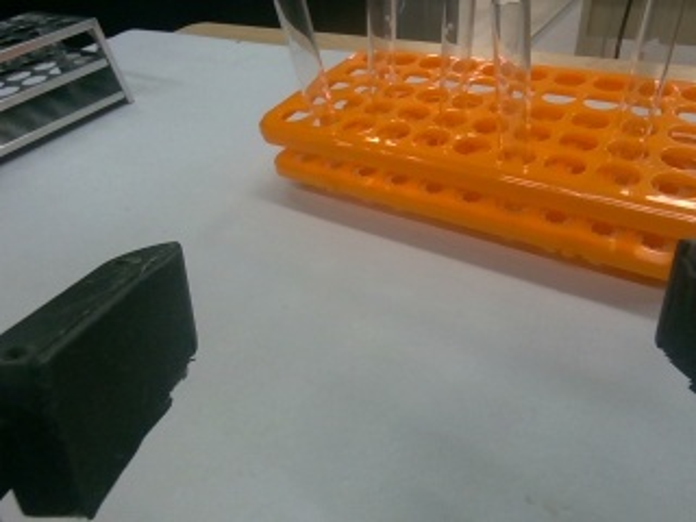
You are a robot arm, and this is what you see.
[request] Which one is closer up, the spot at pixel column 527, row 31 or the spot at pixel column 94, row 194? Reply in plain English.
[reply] The closer one is the spot at pixel column 527, row 31.
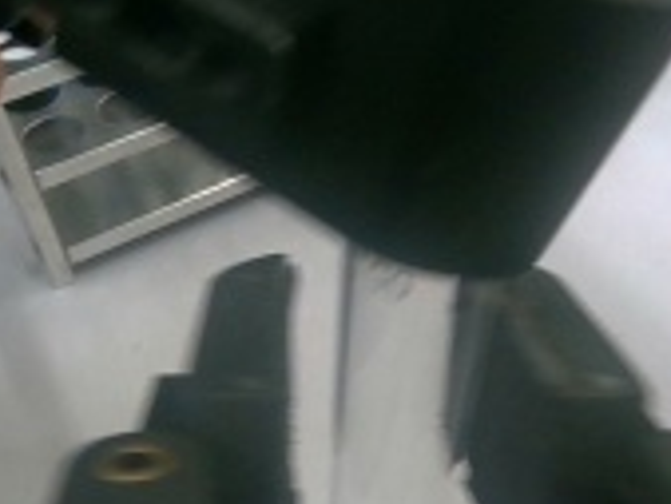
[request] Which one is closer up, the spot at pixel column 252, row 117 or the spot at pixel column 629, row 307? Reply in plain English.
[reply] The closer one is the spot at pixel column 252, row 117.
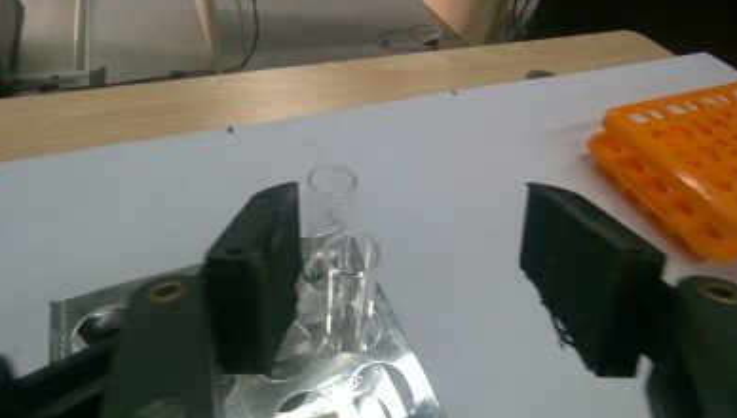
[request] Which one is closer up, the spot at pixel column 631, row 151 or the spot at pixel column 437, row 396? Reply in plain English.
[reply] The closer one is the spot at pixel column 437, row 396.
